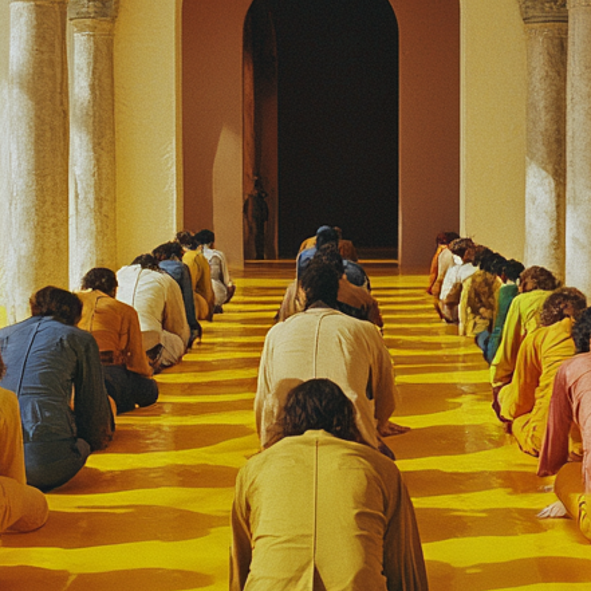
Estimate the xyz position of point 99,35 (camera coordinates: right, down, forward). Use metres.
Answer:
(-2.57, -3.41, 17.23)

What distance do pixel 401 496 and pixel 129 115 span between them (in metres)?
14.5

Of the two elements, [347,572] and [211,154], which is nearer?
[347,572]

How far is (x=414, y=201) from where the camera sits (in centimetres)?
2177

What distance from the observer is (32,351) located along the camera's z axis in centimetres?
656

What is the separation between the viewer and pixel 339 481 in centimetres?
367

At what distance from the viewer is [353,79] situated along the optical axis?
30.6m

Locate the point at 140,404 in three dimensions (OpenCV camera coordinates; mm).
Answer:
(-999, 692, 8641)

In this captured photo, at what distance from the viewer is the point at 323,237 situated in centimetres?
1310

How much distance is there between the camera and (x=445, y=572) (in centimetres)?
512

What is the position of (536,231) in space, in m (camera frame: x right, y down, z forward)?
(3.07, -0.82, 16.80)

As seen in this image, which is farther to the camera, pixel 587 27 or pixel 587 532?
pixel 587 27

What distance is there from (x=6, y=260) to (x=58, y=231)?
3.58 metres

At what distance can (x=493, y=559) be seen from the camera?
17.4ft

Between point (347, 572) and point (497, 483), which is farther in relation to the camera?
point (497, 483)

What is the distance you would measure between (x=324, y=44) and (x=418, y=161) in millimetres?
9595

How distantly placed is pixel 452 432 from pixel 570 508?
2.38 m

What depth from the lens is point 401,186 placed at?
21.8 meters

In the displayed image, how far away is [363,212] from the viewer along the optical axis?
31140 millimetres

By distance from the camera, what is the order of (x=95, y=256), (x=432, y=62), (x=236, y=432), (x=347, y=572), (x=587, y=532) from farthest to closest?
(x=432, y=62) → (x=95, y=256) → (x=236, y=432) → (x=587, y=532) → (x=347, y=572)

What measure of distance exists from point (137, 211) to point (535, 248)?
5.33 m

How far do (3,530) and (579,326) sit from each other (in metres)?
2.53

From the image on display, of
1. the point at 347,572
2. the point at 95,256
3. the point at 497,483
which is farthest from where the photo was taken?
the point at 95,256
